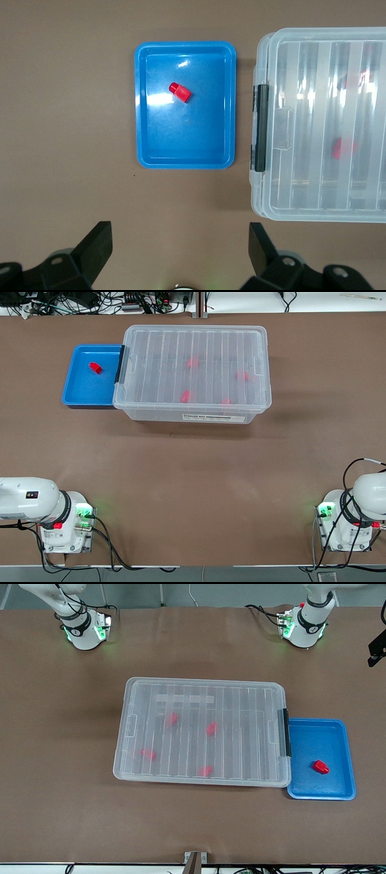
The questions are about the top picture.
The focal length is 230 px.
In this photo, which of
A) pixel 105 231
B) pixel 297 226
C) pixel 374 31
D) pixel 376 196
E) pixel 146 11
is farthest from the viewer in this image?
pixel 297 226

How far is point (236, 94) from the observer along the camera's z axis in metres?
0.639

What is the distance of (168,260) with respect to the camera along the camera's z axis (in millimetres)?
709

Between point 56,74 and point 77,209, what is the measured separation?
0.392 m

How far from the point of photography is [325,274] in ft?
0.318

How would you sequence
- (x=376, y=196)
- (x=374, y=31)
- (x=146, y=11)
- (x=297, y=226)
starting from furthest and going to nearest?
(x=297, y=226), (x=146, y=11), (x=376, y=196), (x=374, y=31)

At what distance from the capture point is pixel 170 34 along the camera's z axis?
621mm

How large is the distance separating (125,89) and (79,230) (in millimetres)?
442

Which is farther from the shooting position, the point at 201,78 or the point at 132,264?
the point at 132,264

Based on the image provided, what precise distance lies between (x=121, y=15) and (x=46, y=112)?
1.105ft

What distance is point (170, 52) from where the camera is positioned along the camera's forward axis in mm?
617

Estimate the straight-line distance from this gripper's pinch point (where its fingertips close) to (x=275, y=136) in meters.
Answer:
0.389

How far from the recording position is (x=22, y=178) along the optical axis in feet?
2.239

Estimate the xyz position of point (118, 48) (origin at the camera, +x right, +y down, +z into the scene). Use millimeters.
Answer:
(-206, -267, 628)

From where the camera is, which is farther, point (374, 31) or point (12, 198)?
point (12, 198)

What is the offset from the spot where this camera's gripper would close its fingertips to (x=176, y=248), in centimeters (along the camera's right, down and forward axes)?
(-4.5, 24.0, 53.8)

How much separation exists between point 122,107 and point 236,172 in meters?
0.369

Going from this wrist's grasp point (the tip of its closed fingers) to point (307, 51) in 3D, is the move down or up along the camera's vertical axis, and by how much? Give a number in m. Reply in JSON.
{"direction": "up", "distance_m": 0.270}

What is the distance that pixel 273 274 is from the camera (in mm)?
96

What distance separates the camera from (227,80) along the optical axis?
0.624m

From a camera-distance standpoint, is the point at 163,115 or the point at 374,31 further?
the point at 163,115

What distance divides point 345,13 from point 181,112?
19.76 inches

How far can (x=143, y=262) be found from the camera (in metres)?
0.711

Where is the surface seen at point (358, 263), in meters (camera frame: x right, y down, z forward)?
(0.495, 0.349, 0.698)

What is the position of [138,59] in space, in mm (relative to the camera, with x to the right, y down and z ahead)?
(-145, -229, 605)

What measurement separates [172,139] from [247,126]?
0.694ft

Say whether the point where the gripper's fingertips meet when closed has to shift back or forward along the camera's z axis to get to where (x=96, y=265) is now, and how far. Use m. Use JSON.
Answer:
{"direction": "back", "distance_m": 0.036}
